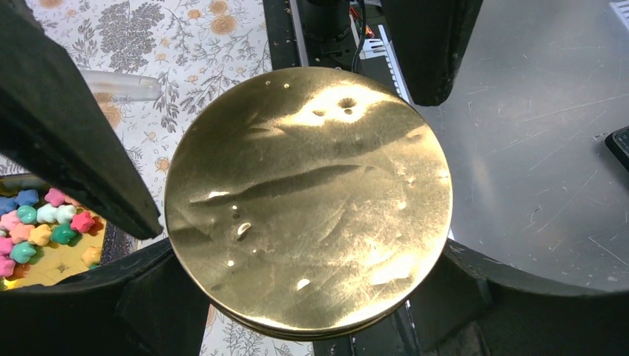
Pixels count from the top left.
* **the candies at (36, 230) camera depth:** 34.9 centimeters
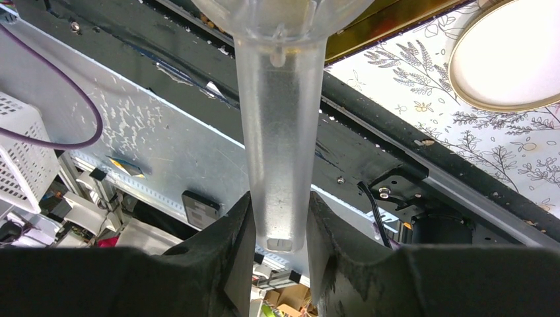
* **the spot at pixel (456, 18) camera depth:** 18.8 centimeters
